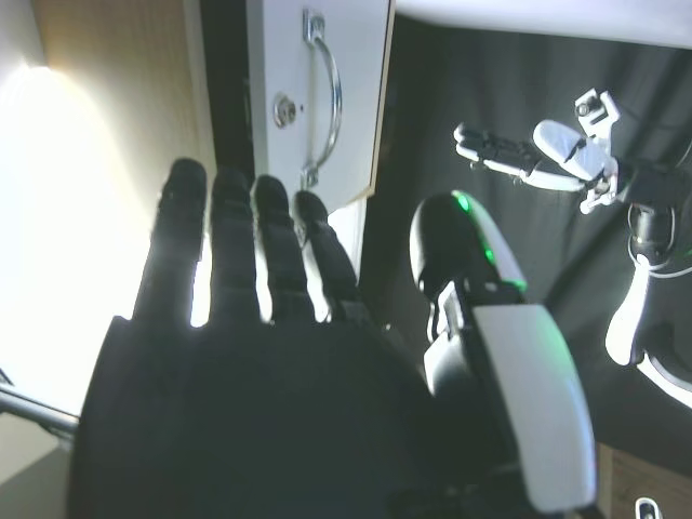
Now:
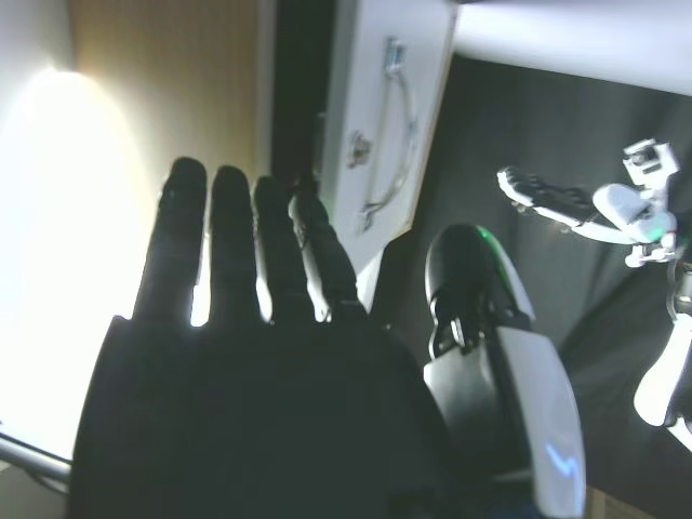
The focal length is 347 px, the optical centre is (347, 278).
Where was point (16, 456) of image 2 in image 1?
[29, 412]
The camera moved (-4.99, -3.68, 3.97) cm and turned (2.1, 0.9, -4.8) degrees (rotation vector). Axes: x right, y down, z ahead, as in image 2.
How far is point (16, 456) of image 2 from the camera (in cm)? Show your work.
In image 1: (29, 412)
Lens distortion: too large to triangulate
Estimated depth ≈ 28.9 cm
